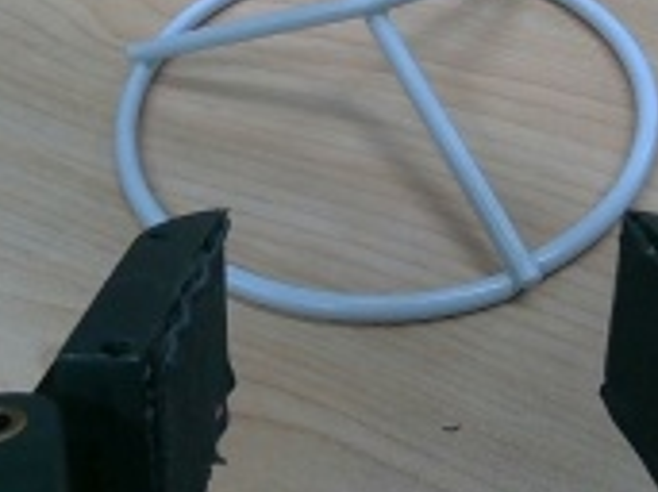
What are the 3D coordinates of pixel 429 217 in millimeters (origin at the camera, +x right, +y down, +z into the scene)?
(23, -7, 190)

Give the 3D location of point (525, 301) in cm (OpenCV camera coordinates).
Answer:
(4.1, 1.2, 17.4)

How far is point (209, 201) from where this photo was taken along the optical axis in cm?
19.9

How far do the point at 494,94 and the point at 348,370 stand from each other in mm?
88

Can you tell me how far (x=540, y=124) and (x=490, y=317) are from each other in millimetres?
59

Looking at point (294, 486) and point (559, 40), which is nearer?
point (294, 486)

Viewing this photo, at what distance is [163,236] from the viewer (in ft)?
0.32

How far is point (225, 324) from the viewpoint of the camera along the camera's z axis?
101mm

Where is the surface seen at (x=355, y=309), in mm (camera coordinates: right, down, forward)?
(6, 13, 172)

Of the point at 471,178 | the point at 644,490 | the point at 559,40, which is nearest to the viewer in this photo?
the point at 644,490

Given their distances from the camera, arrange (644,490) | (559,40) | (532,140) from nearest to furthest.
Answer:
(644,490)
(532,140)
(559,40)

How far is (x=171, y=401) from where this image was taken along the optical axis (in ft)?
0.25

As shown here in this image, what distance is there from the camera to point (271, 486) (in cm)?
15.4

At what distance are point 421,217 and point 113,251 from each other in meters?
0.07

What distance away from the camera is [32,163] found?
213mm

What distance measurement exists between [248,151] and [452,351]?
2.96 inches

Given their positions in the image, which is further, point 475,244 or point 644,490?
point 475,244

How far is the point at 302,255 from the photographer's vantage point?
0.19 meters

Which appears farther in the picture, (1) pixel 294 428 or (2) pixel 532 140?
(2) pixel 532 140

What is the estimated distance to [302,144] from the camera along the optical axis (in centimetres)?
20.9

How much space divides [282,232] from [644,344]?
10.9 cm

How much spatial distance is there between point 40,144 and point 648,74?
156 millimetres

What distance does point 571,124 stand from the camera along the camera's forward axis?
204mm
